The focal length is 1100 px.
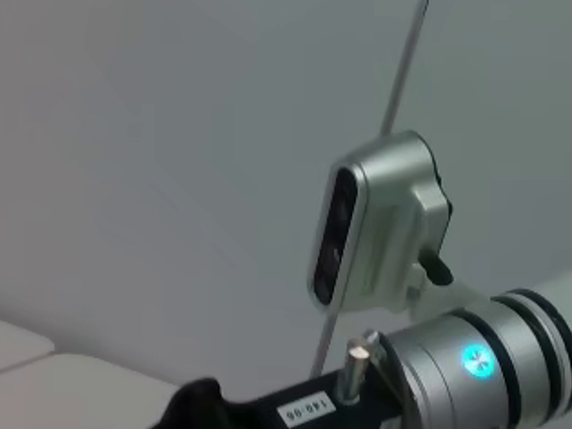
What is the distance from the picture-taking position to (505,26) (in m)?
0.78

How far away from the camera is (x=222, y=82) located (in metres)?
0.84

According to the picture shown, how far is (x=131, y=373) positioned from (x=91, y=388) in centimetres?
6.1

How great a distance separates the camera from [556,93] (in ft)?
2.53

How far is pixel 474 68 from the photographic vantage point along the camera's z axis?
2.577ft

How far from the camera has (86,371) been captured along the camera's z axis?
834 mm

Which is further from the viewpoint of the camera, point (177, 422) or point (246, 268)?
point (246, 268)

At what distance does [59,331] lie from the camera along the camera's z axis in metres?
0.89

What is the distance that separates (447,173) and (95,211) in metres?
0.28

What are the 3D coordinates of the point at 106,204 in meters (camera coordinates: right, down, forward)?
(-0.139, -0.008, 0.872)

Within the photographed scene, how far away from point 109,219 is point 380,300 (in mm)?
375

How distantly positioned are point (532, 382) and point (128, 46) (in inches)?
19.10

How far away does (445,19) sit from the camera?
0.79 metres

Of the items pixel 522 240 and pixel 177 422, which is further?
pixel 522 240

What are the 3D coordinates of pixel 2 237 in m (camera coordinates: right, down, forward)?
(-0.222, 0.017, 0.898)

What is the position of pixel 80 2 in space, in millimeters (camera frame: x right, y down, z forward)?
(-159, -165, 868)

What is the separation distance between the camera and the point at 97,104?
0.87 meters

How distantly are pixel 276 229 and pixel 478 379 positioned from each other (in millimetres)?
377

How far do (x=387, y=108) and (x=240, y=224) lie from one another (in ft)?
0.47

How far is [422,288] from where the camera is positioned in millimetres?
539
